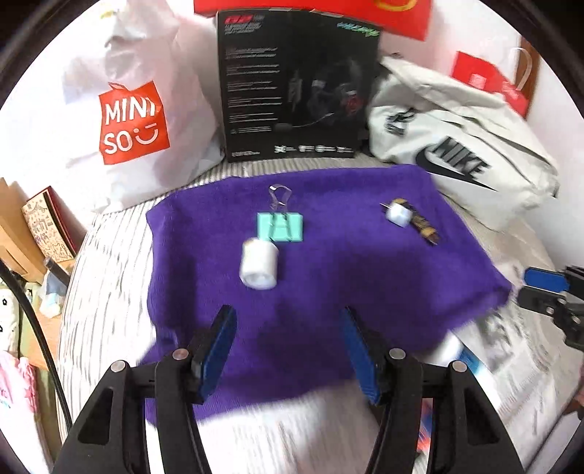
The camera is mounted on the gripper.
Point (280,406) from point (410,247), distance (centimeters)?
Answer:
approximately 20.9 cm
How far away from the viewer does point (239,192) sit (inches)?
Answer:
approximately 9.2 in
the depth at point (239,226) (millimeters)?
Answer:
approximately 232 mm
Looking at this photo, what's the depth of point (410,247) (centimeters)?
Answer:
approximately 22.9 cm
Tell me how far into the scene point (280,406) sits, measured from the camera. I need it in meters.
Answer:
approximately 0.140 m
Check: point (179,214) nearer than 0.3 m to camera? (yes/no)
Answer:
yes
